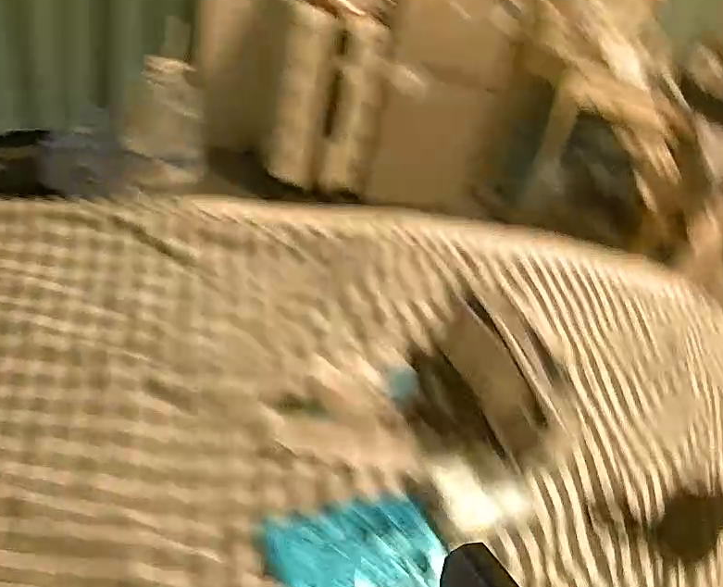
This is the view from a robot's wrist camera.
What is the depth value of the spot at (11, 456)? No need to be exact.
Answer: Somewhere near 27cm.
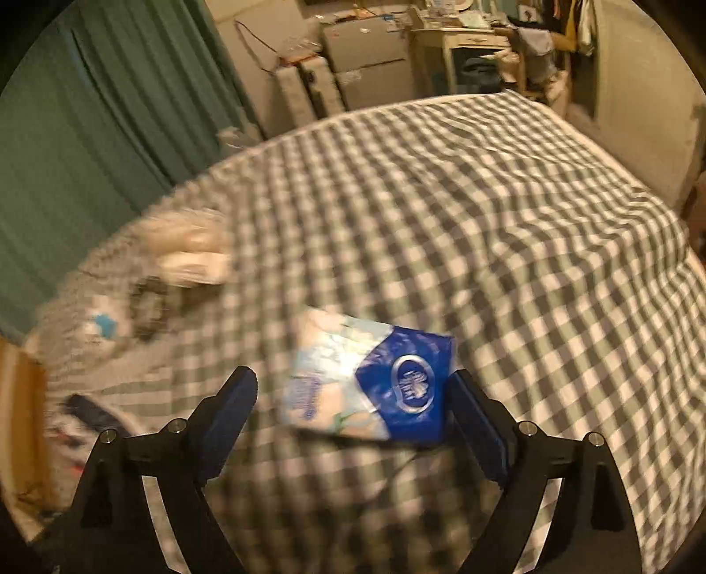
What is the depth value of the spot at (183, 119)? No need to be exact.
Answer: Somewhere near 111cm.
